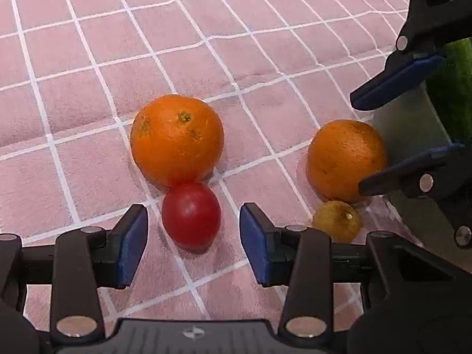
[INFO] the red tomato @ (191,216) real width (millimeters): 28
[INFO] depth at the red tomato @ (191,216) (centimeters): 17.0
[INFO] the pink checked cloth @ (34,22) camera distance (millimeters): 245
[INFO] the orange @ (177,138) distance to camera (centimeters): 17.7
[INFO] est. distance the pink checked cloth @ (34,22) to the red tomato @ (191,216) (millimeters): 169
